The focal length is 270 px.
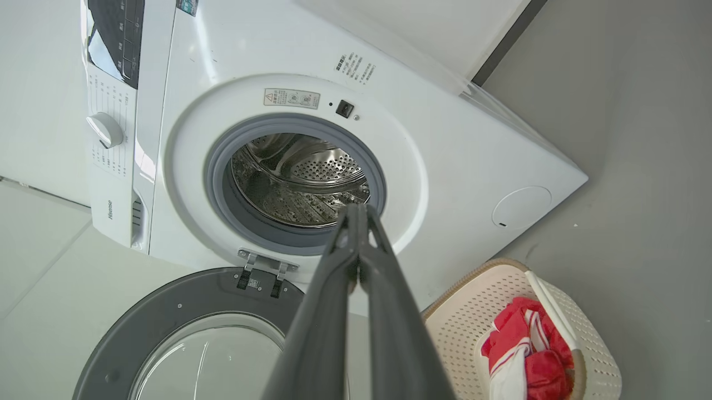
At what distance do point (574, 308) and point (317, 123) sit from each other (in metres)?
0.49

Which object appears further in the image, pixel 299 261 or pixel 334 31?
pixel 299 261

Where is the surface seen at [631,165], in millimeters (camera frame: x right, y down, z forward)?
(491, -58, 463)

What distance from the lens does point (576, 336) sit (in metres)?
0.33

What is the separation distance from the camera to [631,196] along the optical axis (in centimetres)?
44.9

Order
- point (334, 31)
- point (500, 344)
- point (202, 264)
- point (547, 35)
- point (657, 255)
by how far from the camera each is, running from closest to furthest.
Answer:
point (334, 31) < point (657, 255) < point (500, 344) < point (202, 264) < point (547, 35)

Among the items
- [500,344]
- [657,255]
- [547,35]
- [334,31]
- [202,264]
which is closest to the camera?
[334,31]

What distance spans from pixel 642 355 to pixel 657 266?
0.13m

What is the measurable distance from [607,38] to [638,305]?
1.862 ft

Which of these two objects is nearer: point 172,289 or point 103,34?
point 103,34

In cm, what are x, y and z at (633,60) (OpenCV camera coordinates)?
(55.7, -27.4, 51.2)

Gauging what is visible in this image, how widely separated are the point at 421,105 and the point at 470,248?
0.36 meters

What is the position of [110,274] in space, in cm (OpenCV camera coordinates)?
(-86.6, 27.2, 96.0)

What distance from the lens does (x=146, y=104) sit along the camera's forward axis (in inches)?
15.87

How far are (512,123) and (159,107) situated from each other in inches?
22.67

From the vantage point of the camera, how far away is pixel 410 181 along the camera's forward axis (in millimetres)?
504

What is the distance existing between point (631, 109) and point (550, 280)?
1.175 feet

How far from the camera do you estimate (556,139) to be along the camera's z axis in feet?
2.02

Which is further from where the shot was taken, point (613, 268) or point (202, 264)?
point (202, 264)

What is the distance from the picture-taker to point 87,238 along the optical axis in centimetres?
101.2

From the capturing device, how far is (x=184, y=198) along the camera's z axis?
0.53 metres

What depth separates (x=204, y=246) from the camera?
596mm

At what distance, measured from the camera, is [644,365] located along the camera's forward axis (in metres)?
0.36
